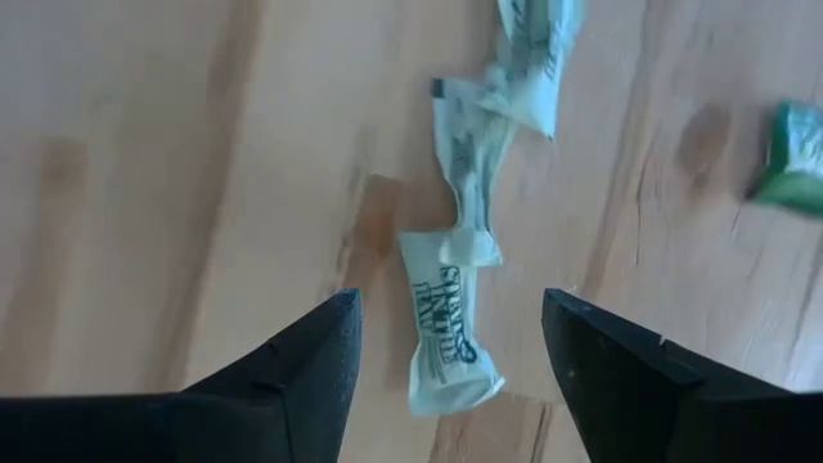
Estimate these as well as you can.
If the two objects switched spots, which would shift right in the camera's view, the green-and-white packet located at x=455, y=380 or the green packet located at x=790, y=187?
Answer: the green-and-white packet
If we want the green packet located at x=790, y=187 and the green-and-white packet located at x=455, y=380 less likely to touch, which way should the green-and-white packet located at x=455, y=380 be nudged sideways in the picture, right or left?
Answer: left
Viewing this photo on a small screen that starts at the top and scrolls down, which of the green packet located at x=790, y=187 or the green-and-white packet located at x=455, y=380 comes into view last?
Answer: the green-and-white packet
